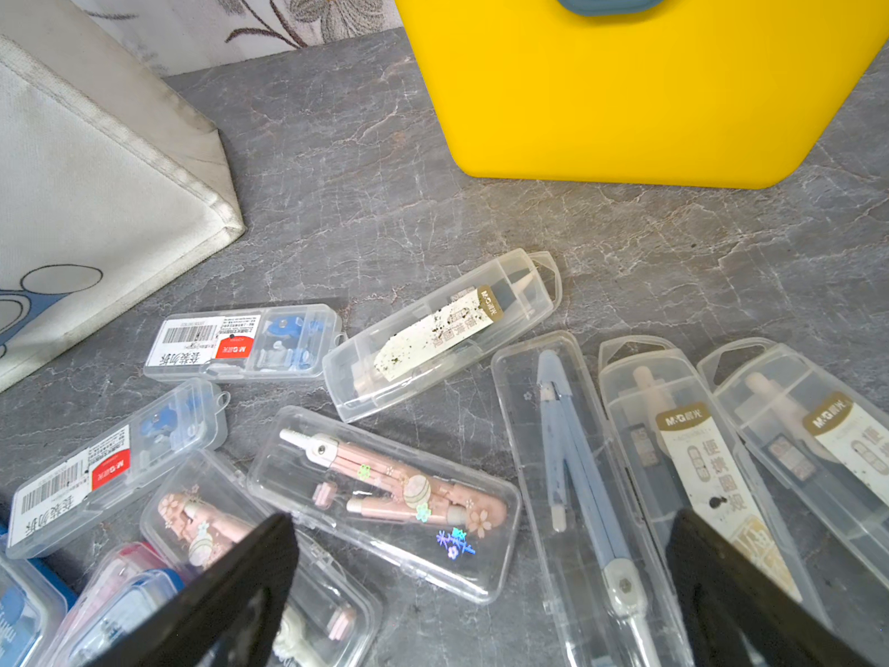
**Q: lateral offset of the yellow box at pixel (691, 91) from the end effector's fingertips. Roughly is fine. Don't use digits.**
Right: ten centimetres.

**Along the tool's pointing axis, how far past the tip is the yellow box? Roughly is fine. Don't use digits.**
Thirteen centimetres.

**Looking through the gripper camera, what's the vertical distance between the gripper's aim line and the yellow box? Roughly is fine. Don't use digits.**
Up: ten centimetres.

